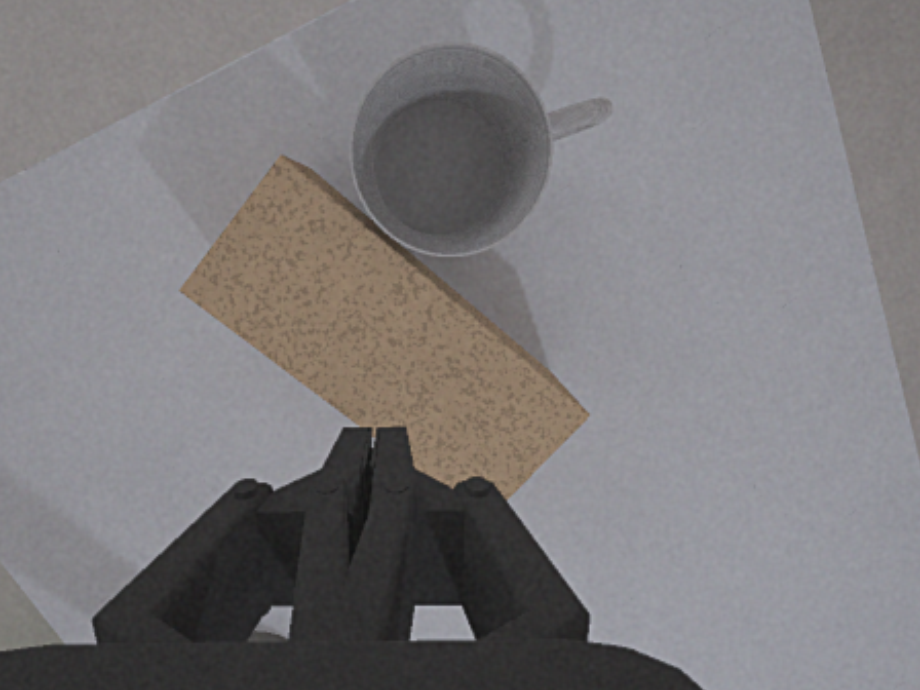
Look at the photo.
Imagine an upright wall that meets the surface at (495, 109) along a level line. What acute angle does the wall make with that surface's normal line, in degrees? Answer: 86
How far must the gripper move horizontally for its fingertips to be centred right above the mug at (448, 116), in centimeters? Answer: 9
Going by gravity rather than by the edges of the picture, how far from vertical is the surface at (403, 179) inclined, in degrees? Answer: 90
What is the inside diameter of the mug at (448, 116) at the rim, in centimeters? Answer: 8
